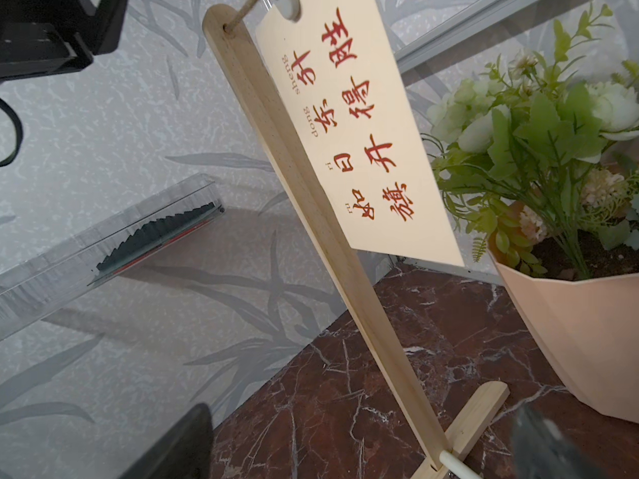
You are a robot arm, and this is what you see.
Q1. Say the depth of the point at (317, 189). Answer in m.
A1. approx. 0.25 m

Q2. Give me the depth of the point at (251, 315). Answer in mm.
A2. approx. 766 mm

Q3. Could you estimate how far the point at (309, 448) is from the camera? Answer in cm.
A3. approx. 52 cm

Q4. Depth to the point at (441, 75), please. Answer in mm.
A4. approx. 488 mm

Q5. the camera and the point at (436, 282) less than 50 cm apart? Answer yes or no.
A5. no

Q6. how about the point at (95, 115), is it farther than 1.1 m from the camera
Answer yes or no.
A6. no

